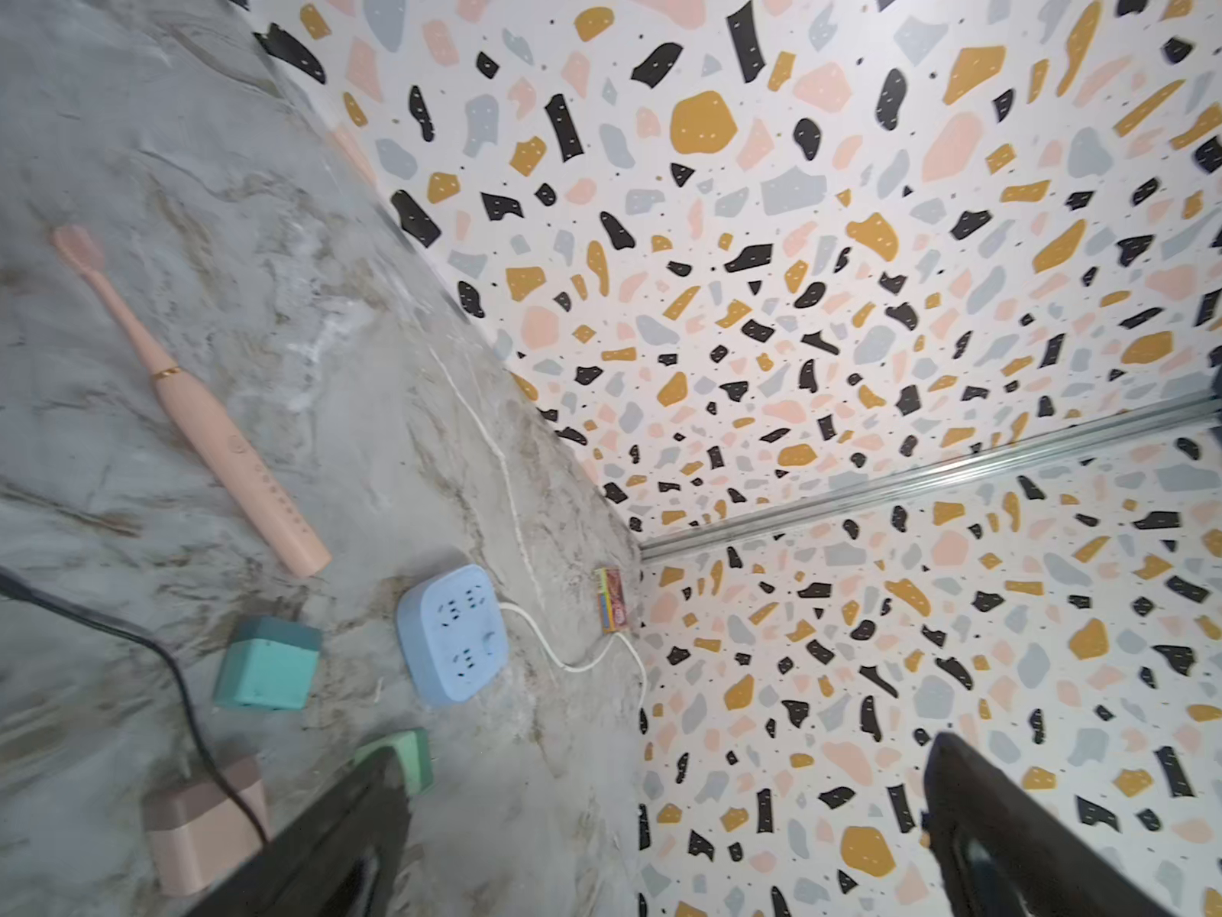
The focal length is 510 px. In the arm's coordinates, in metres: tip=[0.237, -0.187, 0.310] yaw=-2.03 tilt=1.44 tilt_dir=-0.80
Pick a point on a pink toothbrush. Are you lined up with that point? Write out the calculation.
Pink toothbrush: pixel (190, 406)
Spot straight below the gripper: left of the image
Offset right in the image ~ -0.017 m (as if seen from straight overhead; perspective puts the point's pixel right of the landing spot)
Offset up in the image ~ 0.204 m
Image right, in the arm's axes = (cos(yaw), sin(yaw)) = (cos(-2.03), sin(-2.03)) = (-0.443, -0.896)
Image up, in the arm's axes = (-sin(yaw), cos(yaw)) = (0.896, -0.443)
Move = offset right * image right + offset up * image up = -0.017 * (-0.443, -0.896) + 0.204 * (0.896, -0.443) = (0.190, -0.075) m
New position = tip + move = (0.237, -0.187) + (0.190, -0.075) = (0.427, -0.262) m
Distance to move = sqrt(0.190**2 + (-0.075)**2) = 0.204 m
Lined up (within 0.02 m)? 0.204 >= 0.02, so no
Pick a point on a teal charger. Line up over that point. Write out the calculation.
Teal charger: pixel (272, 657)
Spot straight below the gripper: left of the image
Offset right in the image ~ 0.085 m
Offset up in the image ~ 0.102 m
Image right, in the arm's axes = (cos(yaw), sin(yaw)) = (cos(-2.03), sin(-2.03)) = (-0.443, -0.896)
Image up, in the arm's axes = (-sin(yaw), cos(yaw)) = (0.896, -0.443)
Move = offset right * image right + offset up * image up = 0.085 * (-0.443, -0.896) + 0.102 * (0.896, -0.443) = (0.054, -0.121) m
New position = tip + move = (0.237, -0.187) + (0.054, -0.121) = (0.291, -0.308) m
Distance to move = sqrt(0.054**2 + (-0.121)**2) = 0.133 m
Lined up before the move (within 0.02 m)? 0.133 >= 0.02, so no
